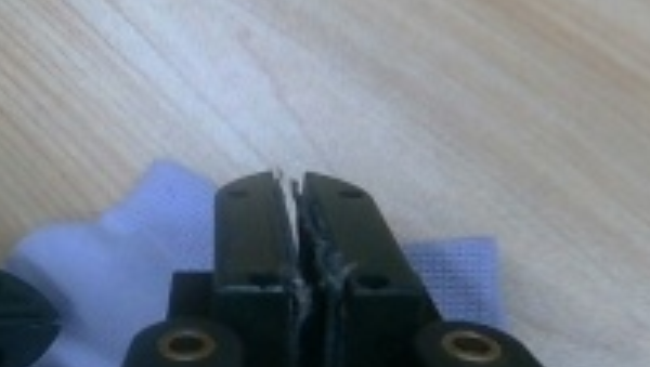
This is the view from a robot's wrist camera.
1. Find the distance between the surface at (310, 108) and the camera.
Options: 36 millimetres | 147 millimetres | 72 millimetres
147 millimetres
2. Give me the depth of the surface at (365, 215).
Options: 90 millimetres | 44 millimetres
90 millimetres
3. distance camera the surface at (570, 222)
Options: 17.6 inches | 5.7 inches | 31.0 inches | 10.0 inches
5.7 inches
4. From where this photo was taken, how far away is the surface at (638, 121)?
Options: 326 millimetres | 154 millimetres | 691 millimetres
154 millimetres
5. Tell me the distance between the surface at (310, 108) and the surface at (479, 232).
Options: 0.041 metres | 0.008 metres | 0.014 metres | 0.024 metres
0.041 metres
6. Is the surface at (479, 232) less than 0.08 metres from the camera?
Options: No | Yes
No
